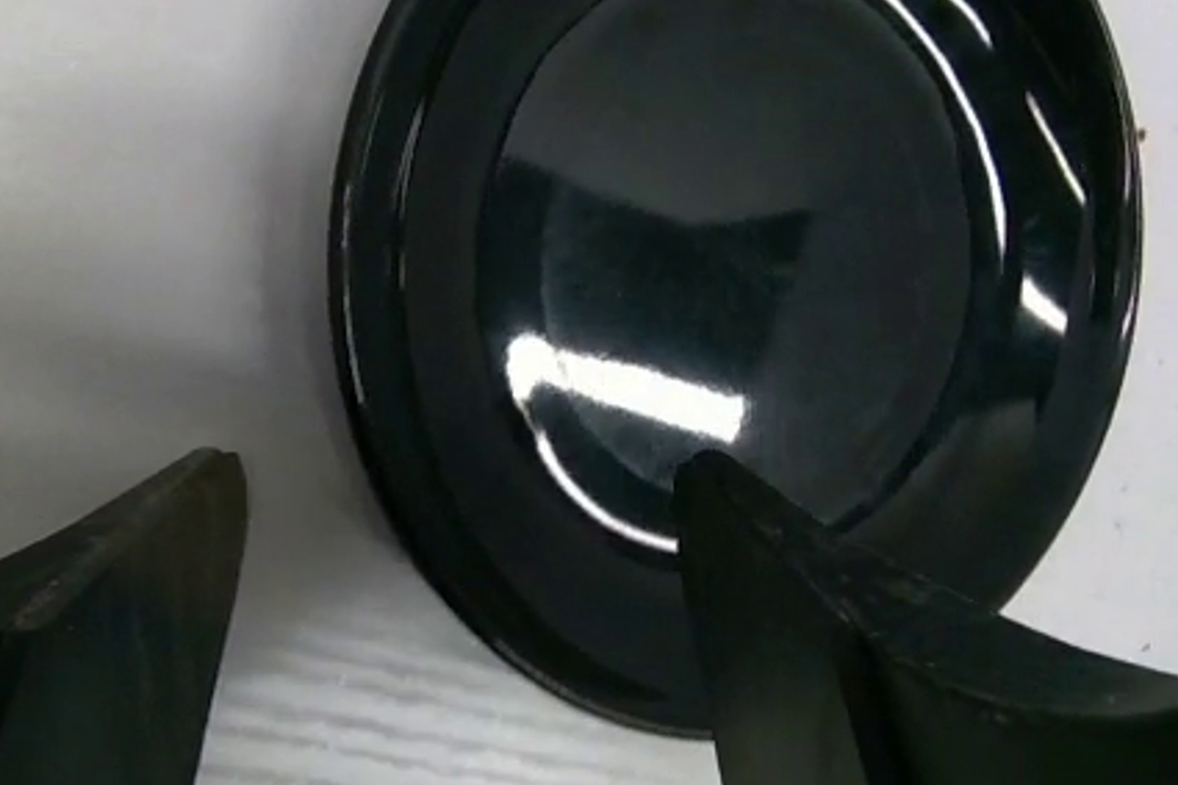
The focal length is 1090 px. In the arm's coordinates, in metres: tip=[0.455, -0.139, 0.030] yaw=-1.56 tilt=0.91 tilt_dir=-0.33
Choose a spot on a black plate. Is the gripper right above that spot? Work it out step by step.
Black plate: pixel (741, 148)
Spot straight below the gripper: (456, 475)
Offset right in the image ≈ 0.050 m
Offset up in the image ≈ 0.047 m
Image right, in the arm's axes = (cos(yaw), sin(yaw)) = (cos(-1.56), sin(-1.56)) = (0.011, -1.000)
Image up, in the arm's axes = (-sin(yaw), cos(yaw)) = (1.000, 0.011)
Move = offset right × image right + offset up × image up = 0.050 × (0.011, -1.000) + 0.047 × (1.000, 0.011) = (0.048, -0.049) m
Target = tip + move = (0.455, -0.139) + (0.048, -0.049) = (0.503, -0.188) m
Distance to move = √(0.048² + (-0.049)²) = 0.069 m
Lined up (within 0.02 m)? 0.069 ≥ 0.02, so no
